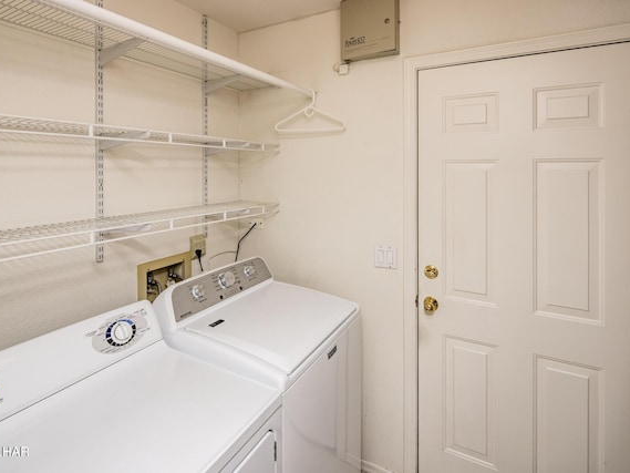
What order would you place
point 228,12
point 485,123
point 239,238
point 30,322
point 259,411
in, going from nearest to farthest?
point 259,411 → point 30,322 → point 485,123 → point 228,12 → point 239,238

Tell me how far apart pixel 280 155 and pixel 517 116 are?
47.2 inches

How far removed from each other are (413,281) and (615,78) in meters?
1.13

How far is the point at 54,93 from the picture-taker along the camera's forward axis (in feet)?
4.50

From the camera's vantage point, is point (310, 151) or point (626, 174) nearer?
point (626, 174)

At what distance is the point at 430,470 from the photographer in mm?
1923

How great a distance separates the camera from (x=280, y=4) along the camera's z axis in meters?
1.90

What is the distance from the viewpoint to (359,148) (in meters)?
1.95

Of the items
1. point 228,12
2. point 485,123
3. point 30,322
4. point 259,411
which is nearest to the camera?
point 259,411

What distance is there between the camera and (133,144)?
1.67 m

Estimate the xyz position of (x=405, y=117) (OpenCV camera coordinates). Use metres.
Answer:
(0.43, -0.57, 1.81)

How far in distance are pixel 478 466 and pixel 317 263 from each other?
4.11 feet

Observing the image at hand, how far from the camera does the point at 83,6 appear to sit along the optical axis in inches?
38.5

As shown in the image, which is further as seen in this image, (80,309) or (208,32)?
(208,32)

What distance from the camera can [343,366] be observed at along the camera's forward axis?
5.52 ft

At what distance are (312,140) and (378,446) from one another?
1682 mm

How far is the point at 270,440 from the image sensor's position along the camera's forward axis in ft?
3.75

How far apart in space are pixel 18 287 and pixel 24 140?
516 millimetres

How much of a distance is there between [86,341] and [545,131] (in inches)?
74.5

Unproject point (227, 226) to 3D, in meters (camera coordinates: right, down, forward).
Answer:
(-0.54, -0.06, 2.29)

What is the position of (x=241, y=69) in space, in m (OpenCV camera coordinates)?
(-0.31, -0.71, 1.59)

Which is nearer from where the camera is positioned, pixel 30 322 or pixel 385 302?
pixel 30 322

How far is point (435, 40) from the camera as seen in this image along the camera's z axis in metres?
1.74
